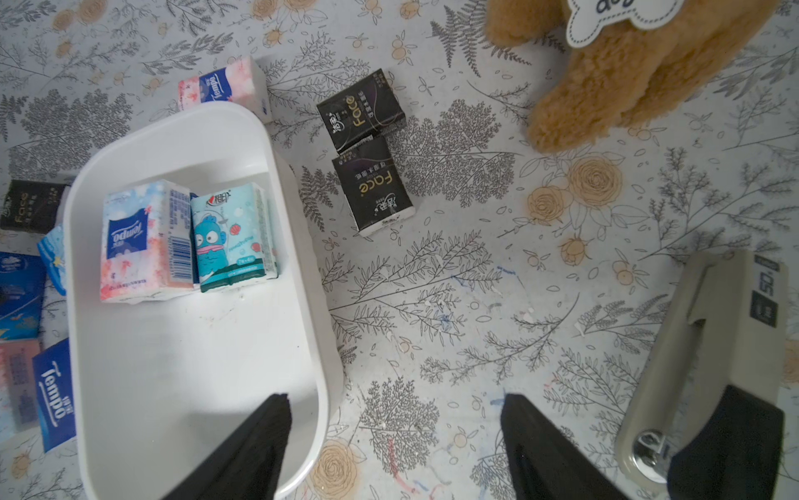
Operator: Compute the distance along the gripper's forward axis from the finger tips to the white storage box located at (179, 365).
Robot: approximately 0.106 m
Operator: My fingers vs the white storage box: how far apart, left to right?
Robot: 0.184 m to the left
